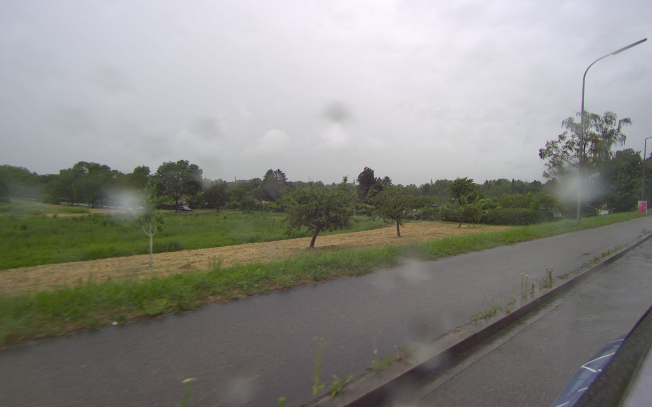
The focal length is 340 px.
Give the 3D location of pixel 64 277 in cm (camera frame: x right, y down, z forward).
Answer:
(-1107, 321, 1451)

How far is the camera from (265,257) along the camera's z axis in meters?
19.0

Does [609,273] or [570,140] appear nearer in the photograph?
[609,273]

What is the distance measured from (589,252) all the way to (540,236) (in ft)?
9.47

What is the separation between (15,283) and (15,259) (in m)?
11.2

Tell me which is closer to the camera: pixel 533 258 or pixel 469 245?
pixel 533 258

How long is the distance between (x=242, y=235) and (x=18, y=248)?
57.4 feet

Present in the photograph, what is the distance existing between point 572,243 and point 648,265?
2.57 metres

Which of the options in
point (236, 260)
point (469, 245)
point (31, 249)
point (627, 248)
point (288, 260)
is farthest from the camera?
point (31, 249)

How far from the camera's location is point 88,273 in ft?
50.5

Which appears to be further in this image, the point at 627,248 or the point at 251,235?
the point at 251,235

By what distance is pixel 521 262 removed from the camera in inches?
291

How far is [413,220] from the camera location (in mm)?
50619

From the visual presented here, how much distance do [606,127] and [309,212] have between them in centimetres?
4908

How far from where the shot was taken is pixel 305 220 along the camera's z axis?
2032 cm

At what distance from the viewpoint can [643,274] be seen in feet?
22.7

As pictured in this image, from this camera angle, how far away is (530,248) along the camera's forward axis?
9451 millimetres

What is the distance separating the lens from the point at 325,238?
32392mm

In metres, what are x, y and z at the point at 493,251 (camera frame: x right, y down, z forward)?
(4.38, 1.27, 8.60)

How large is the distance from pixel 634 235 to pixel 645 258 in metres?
6.86

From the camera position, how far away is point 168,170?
262ft

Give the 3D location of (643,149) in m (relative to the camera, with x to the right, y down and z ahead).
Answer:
(66.05, -10.02, 69.24)

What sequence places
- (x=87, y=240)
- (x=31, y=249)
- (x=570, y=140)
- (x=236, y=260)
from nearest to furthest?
(x=236, y=260), (x=31, y=249), (x=87, y=240), (x=570, y=140)
